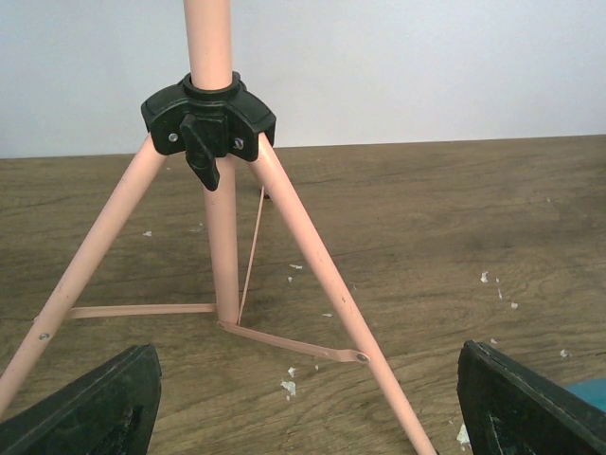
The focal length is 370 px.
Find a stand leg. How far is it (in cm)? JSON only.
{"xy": [146, 163], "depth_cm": 17.9}
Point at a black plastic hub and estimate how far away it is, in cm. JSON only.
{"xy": [204, 123], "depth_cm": 16.8}
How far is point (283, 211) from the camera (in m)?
0.193
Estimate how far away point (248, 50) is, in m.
0.483
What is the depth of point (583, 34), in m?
0.576
